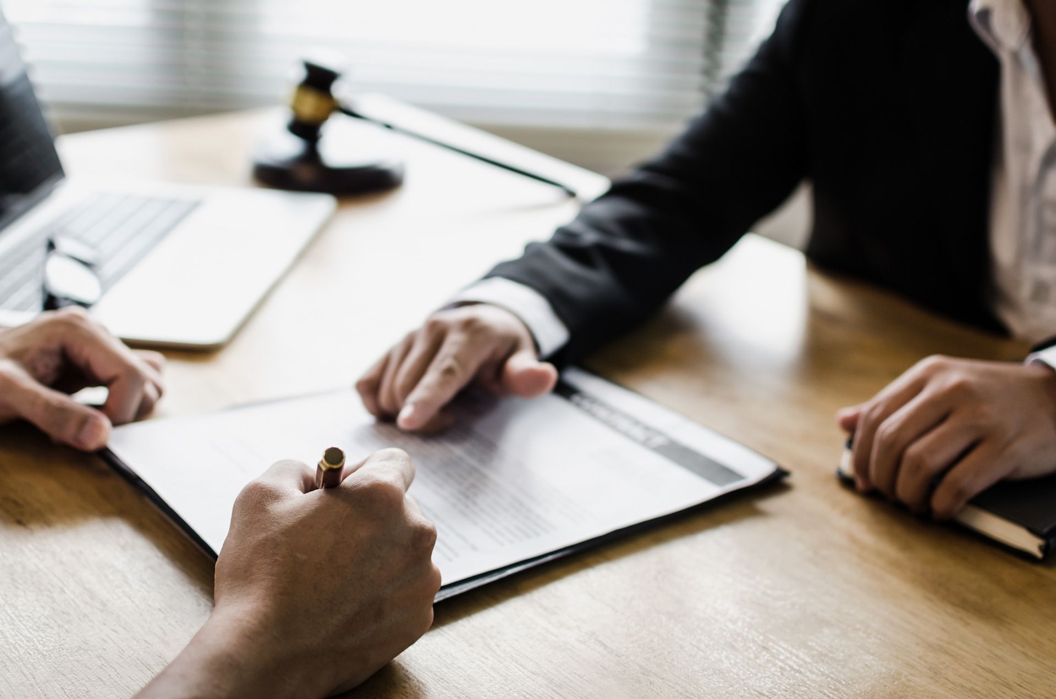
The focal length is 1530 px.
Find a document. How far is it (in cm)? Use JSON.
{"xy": [463, 469], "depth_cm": 75.2}
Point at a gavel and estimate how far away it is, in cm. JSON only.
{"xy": [342, 173], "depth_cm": 114.2}
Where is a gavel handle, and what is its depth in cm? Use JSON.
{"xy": [457, 149], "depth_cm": 121.4}
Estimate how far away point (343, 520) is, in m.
0.629
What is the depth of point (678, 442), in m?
0.792
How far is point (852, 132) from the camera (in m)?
1.049
